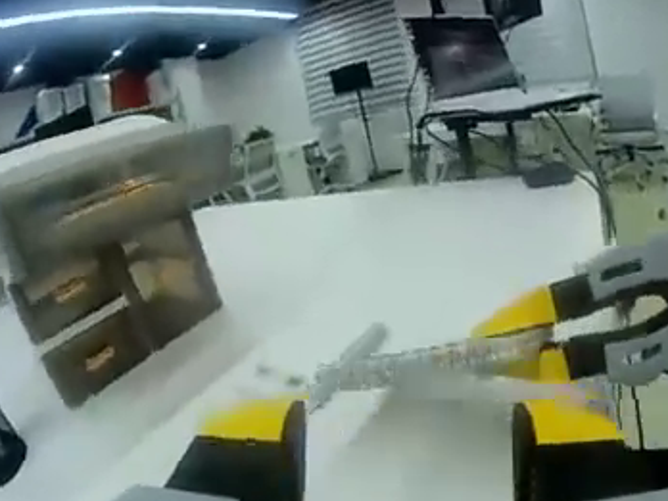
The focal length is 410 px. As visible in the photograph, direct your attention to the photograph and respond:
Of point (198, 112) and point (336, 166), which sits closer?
point (336, 166)

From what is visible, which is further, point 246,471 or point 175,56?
point 175,56

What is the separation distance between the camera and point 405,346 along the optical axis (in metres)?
0.32

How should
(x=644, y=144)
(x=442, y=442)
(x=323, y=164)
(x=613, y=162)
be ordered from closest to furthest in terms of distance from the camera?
1. (x=442, y=442)
2. (x=644, y=144)
3. (x=613, y=162)
4. (x=323, y=164)

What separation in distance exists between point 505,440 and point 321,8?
5.78 metres

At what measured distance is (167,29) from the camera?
4.36m

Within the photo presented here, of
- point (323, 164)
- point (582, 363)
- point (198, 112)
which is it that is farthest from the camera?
point (198, 112)

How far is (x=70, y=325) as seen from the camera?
31.6 cm

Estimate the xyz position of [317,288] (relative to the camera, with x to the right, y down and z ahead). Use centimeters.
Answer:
(-2.0, 4.5, 47.9)

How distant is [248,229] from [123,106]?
497.6 centimetres

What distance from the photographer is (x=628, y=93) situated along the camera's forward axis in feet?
9.73

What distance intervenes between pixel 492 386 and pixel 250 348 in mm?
228

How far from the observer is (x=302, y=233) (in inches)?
28.70

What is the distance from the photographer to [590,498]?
0.184 feet

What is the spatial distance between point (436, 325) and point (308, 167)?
4.24 m

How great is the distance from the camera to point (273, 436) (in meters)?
0.09

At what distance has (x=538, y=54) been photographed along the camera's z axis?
3.68 metres

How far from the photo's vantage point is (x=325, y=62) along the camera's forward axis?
5114 mm

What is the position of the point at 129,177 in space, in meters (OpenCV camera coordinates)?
(-0.166, -0.053, 0.292)

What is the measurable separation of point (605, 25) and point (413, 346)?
4668mm

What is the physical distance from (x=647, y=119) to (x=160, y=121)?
3.98m

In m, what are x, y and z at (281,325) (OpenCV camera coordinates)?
(-0.055, 0.076, 0.408)

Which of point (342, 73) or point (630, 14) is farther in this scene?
point (342, 73)
